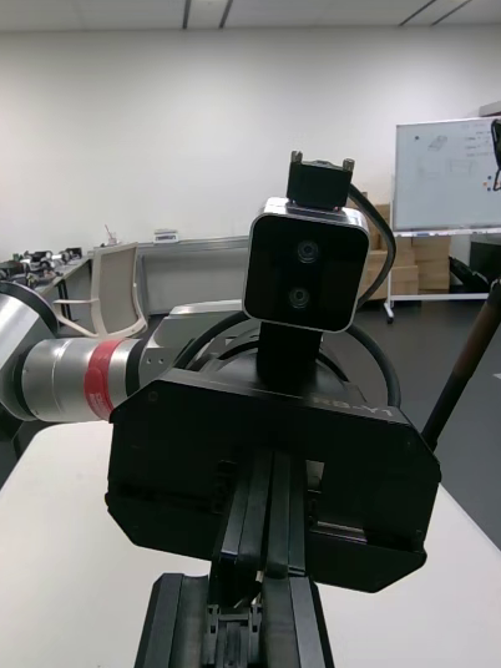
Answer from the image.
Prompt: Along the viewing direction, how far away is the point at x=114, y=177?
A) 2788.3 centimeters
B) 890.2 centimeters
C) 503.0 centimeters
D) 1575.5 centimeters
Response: C) 503.0 centimeters

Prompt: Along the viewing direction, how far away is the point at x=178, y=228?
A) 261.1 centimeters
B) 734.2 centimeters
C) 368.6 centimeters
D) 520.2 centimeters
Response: D) 520.2 centimeters

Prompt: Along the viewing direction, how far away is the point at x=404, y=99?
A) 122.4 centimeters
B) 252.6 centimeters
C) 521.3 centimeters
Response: C) 521.3 centimeters

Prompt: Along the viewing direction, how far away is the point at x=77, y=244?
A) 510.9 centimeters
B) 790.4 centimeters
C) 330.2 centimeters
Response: A) 510.9 centimeters

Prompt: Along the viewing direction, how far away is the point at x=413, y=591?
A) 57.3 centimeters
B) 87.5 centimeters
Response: A) 57.3 centimeters

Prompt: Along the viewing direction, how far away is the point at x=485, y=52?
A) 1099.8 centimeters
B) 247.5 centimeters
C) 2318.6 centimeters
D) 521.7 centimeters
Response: D) 521.7 centimeters

